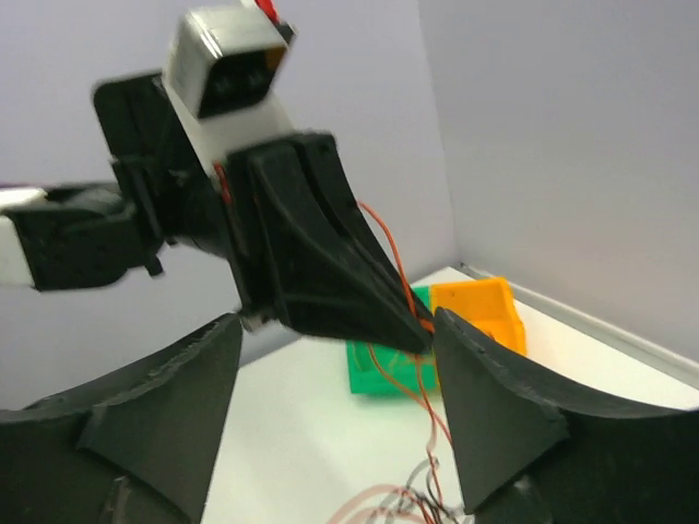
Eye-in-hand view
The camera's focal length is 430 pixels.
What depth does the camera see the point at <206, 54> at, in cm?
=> 17.7 centimeters
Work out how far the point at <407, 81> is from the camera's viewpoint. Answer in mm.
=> 765 millimeters
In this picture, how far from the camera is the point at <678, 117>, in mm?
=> 461 millimeters
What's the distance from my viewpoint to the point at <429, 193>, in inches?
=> 33.8 inches
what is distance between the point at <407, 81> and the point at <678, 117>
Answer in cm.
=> 43.0 centimeters
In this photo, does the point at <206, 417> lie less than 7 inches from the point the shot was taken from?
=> yep
